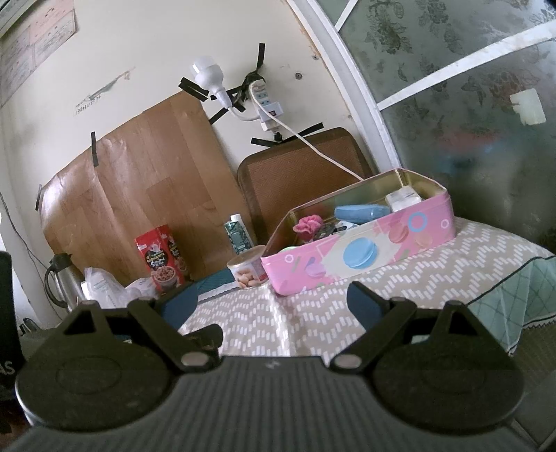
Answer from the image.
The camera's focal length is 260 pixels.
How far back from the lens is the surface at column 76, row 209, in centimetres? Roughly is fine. 73 cm
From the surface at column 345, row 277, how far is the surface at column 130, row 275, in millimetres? 733 mm
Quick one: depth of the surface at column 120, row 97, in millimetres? 690 mm
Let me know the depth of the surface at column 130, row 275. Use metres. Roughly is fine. 0.79 m
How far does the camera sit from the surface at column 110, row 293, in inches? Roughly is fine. 18 in
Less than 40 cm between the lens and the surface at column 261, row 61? no
